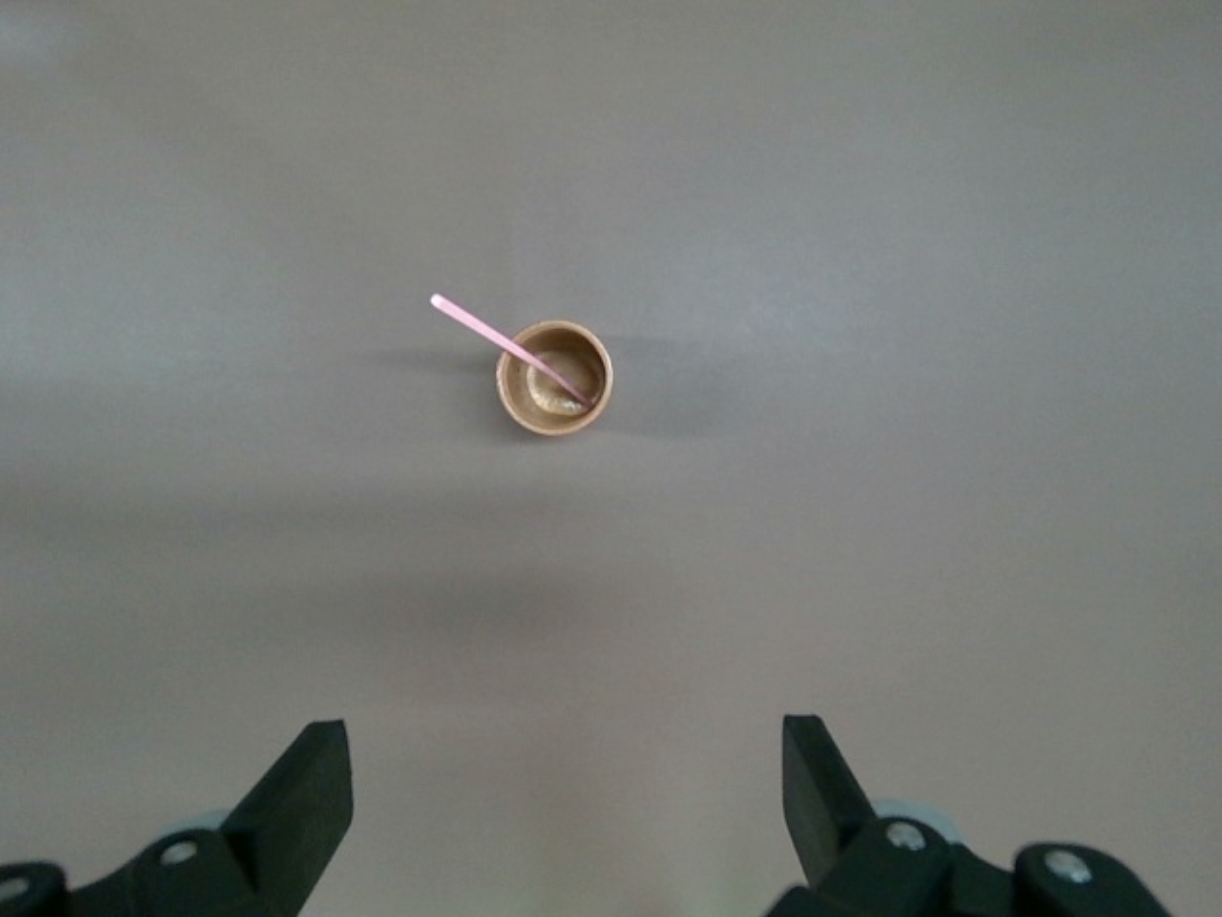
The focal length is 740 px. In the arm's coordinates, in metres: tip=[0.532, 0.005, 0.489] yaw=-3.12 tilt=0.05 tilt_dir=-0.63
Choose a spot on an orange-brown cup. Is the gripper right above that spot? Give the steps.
Orange-brown cup: at (554, 377)
Spot straight below the gripper: (620, 481)
Gap right in the image ≈ -0.046 m
Gap up in the image ≈ 0.089 m
Image right, in the arm's axes = (cos(yaw), sin(yaw)) = (cos(-3.12), sin(-3.12)) = (-1.000, -0.022)
Image up, in the arm's axes = (-sin(yaw), cos(yaw)) = (0.022, -1.000)
Move = gap right · image right + gap up · image up = -0.046 · (-1.000, -0.022) + 0.089 · (0.022, -1.000) = (0.048, -0.088) m
New position = tip + move = (0.532, 0.005) + (0.048, -0.088) = (0.580, -0.083) m
Length of the move = √(0.048² + (-0.088)²) = 0.100 m
Lined up (within 0.02 m)? 0.100 ≥ 0.02, so no
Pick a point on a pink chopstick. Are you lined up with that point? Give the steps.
Pink chopstick: at (501, 342)
Spot straight below the gripper: (620, 481)
Gap right in the image ≈ -0.073 m
Gap up in the image ≈ 0.111 m
Image right, in the arm's axes = (cos(yaw), sin(yaw)) = (cos(-3.12), sin(-3.12)) = (-1.000, -0.022)
Image up, in the arm's axes = (-sin(yaw), cos(yaw)) = (0.022, -1.000)
Move = gap right · image right + gap up · image up = -0.073 · (-1.000, -0.022) + 0.111 · (0.022, -1.000) = (0.075, -0.109) m
New position = tip + move = (0.532, 0.005) + (0.075, -0.109) = (0.607, -0.104) m
Length of the move = √(0.075² + (-0.109)²) = 0.132 m
Lined up (within 0.02 m)? 0.132 ≥ 0.02, so no
